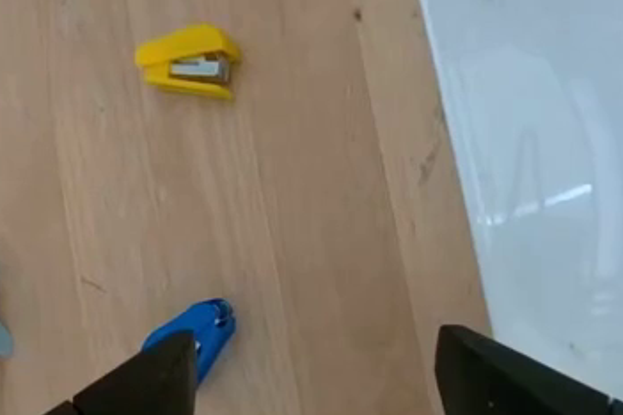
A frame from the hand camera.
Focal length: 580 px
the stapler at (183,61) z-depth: 9 in
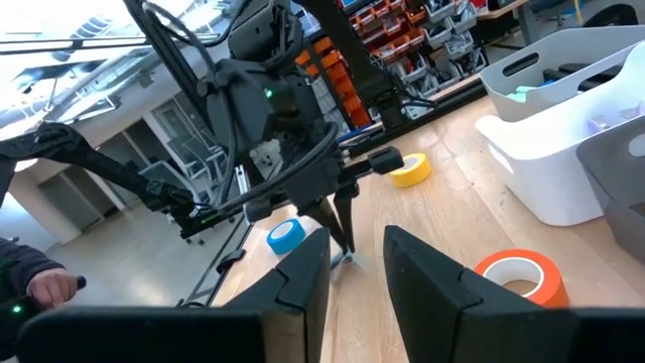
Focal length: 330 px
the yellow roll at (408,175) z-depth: 19 in
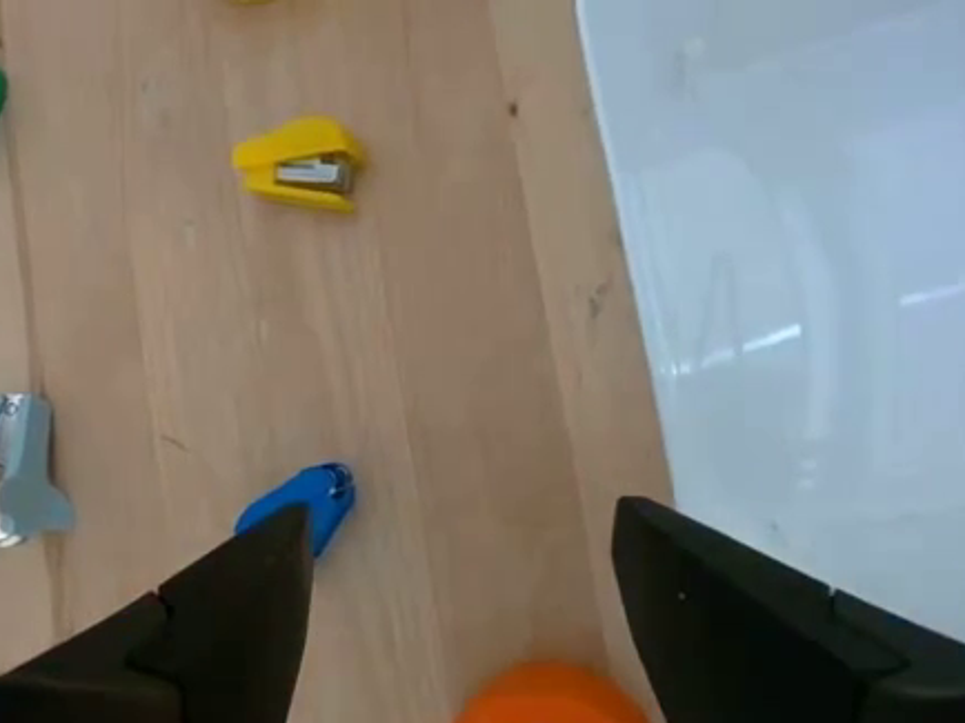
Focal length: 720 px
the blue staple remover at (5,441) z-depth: 10 in
